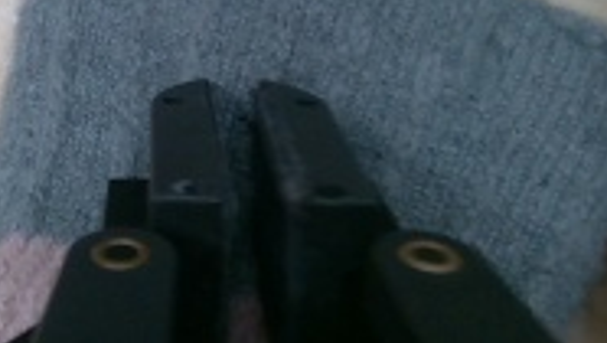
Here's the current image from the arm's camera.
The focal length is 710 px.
(1) I want to know how far point (308, 14) is from point (21, 279). Give it in millimetres. Just the number.
Solution: 56
(2) Is the separation between point (602, 276) and the camera under 64 millimetres? (yes/no)
Solution: No
(3) Point (504, 151) — depth, in millimetres? Just the number.
Solution: 103
(4) Quick sanity check: point (455, 109) more than 200 millimetres out from the camera? (yes/no)
Solution: No
(5) Tell me the distance from the camera to point (17, 40). Give it in millimetres. Just the number.
Solution: 119
(6) What's the distance between point (602, 276) and point (106, 21), in millimetres? Just the number.
Solution: 86
